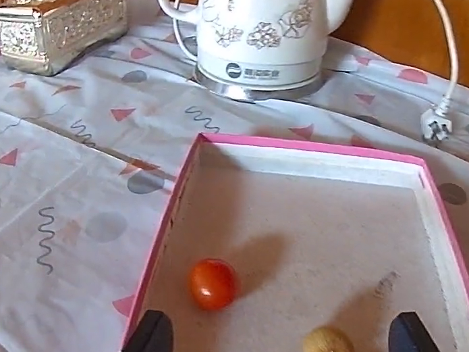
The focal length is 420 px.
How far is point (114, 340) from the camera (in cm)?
21.3
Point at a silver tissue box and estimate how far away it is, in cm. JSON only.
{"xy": [62, 21], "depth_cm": 43.3}
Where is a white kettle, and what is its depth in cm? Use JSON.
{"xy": [260, 15], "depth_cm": 37.7}
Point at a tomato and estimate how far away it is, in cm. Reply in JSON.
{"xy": [214, 283], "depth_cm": 22.1}
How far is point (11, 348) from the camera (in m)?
0.194
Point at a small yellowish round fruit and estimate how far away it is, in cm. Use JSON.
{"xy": [327, 350], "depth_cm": 19.7}
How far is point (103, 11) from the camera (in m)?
0.491
